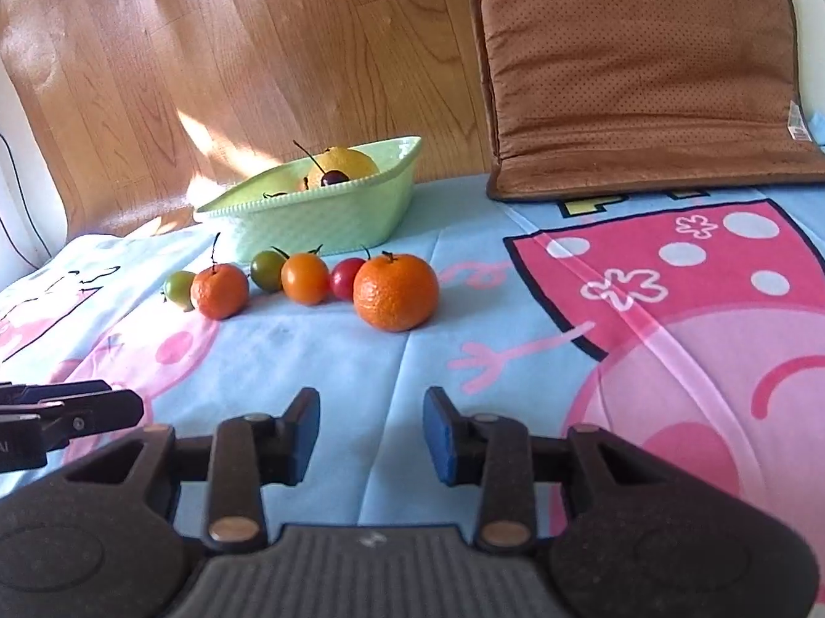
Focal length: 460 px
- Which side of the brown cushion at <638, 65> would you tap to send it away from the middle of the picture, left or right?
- Left
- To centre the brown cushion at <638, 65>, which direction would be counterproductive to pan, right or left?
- Left
